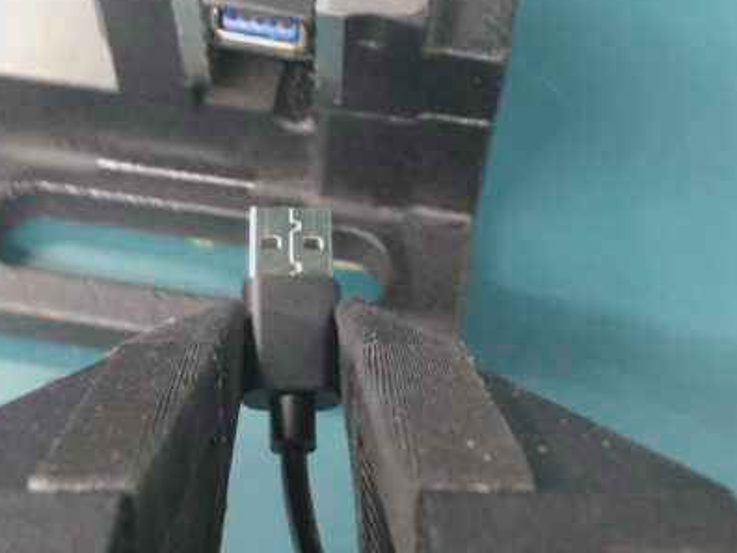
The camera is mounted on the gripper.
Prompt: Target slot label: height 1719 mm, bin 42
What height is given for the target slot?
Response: 1719 mm

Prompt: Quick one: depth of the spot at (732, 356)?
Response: ~0.226 metres

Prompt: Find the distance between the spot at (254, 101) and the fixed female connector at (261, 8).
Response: ~0.026 metres

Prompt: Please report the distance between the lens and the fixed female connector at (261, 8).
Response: ~0.190 metres

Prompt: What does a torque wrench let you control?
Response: How tightly a fastener is turned

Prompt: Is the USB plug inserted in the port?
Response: No, the plug is still outside the port.

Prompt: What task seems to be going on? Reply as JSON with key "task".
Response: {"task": "inserting a USB plug into a USB port"}

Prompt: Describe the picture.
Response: Two dark gripper fingers hold a black USB cable's plug in front of a blue USB port in a black fixture, over a teal surface.

